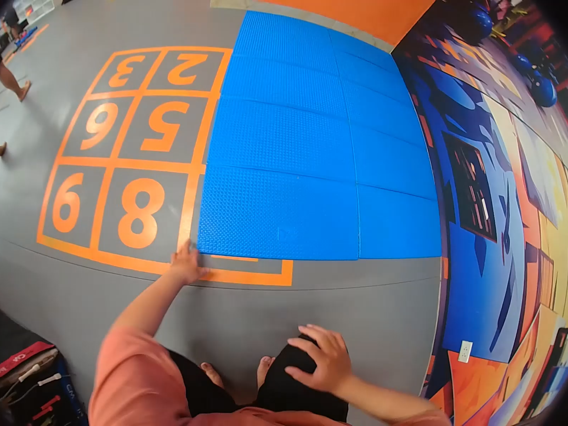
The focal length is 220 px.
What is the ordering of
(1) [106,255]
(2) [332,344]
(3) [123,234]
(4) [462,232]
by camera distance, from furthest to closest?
(4) [462,232], (3) [123,234], (1) [106,255], (2) [332,344]

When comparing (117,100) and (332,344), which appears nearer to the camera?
(332,344)

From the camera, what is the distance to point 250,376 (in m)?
0.65

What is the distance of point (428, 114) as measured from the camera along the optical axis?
1126 mm

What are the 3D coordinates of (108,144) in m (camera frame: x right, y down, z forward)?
(-0.743, -0.299, 0.674)

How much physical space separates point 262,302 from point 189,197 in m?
0.46

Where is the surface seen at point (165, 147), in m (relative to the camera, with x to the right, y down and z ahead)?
(-0.463, -0.261, 0.740)

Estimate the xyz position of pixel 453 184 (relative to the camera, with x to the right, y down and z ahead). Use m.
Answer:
(0.991, -0.169, 0.981)

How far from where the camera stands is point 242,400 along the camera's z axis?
0.63 m

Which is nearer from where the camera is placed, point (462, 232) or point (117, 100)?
point (117, 100)

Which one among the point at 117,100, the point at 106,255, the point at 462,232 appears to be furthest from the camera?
the point at 462,232

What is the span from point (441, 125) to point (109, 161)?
1790 mm

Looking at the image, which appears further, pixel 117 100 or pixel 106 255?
pixel 117 100

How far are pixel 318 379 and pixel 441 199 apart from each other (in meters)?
1.21

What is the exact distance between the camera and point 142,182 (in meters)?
0.68

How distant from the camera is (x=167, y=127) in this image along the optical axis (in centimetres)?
75.6

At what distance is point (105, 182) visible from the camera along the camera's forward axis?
64.1 centimetres

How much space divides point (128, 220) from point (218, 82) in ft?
2.42

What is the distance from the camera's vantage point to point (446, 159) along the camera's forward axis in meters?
1.03

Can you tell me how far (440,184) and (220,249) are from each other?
1.27 meters

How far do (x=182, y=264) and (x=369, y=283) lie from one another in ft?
2.52

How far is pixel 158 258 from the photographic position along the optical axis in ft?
2.11

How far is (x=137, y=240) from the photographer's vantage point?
2.081 ft
